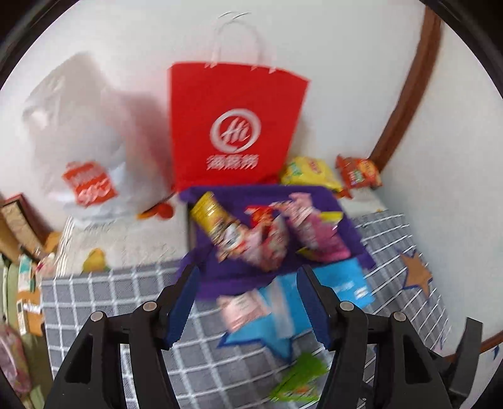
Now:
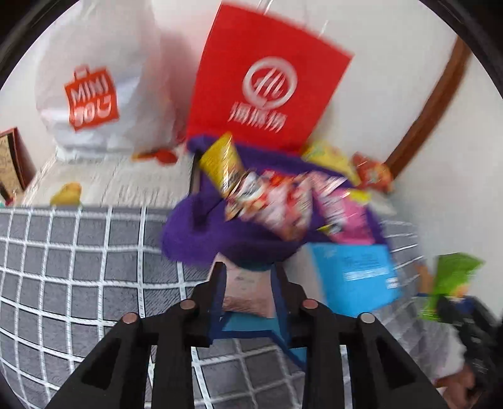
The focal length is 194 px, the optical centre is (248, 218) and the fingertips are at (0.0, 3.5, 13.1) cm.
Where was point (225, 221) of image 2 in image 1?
[219, 263]
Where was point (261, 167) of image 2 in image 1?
[244, 204]
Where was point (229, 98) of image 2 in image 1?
[203, 154]
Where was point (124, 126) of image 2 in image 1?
[125, 199]
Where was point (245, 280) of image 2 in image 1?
[244, 302]
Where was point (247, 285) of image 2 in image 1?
[246, 306]
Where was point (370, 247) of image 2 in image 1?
[339, 264]
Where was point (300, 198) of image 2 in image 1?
[274, 235]
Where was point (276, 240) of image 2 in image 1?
[259, 272]
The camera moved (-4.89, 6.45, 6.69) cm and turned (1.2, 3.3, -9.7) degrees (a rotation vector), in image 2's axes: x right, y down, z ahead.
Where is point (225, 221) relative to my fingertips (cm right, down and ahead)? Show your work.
In image 1: (219, 263)
Lens distortion: small
With the camera's turn undone = (219, 263) rotated by (-1.2, -3.3, 9.7) degrees = (200, 261)
Parallax in y = 261 − 221 = 40 px
Pixels from centre = 261 − 218 = 43 px
Depth = (focal length × move down − pixels from centre × move ahead) / parallax = (194 × 6.45 − 43 × 6.69) / 40 = (1251.3 − 287.67) / 40 = 963.63 / 40 = 24.1 cm
Right of the camera = (x − centre x) × depth / focal length = (225 − 248) × 24.1 / 194 = -2.9 cm
Down from the camera = (y − centre y) × depth / focal length = (221 − 218) × 24.1 / 194 = 0.4 cm
From the fingertips = (right, down, depth) − fingertips = (-2.9, 0.4, 24.1) − (0.0, 3.5, 13.1) = (-2.9, -3.1, 11.0) cm
Would the fingertips close on that exact spot? no
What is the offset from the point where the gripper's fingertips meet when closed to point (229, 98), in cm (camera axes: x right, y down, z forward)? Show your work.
In image 1: (203, 154)
Lens distortion: too large to triangulate
Estimated depth ≈ 26.3 cm
Right of the camera ≈ -2.9 cm
Down from the camera ≈ -19.0 cm
From the fingertips = (right, down, depth) − fingertips = (-2.9, -19.0, 26.3) − (0.0, 3.5, 13.1) = (-2.9, -22.5, 13.2) cm
Would the fingertips close on that exact spot? no
